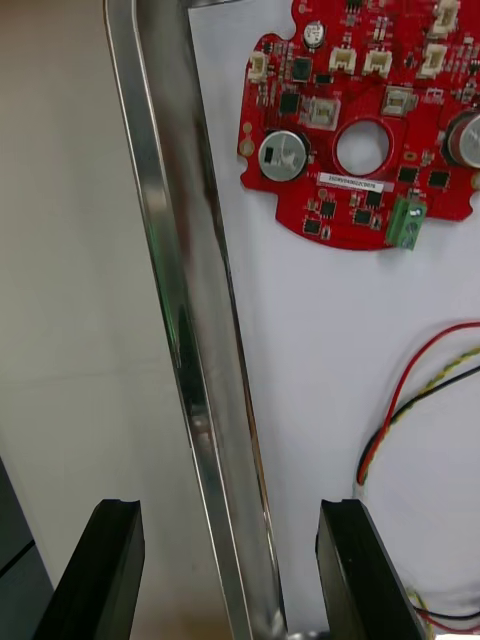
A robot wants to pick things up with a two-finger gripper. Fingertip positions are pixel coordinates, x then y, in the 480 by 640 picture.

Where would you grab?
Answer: [[259, 104], [312, 199]]

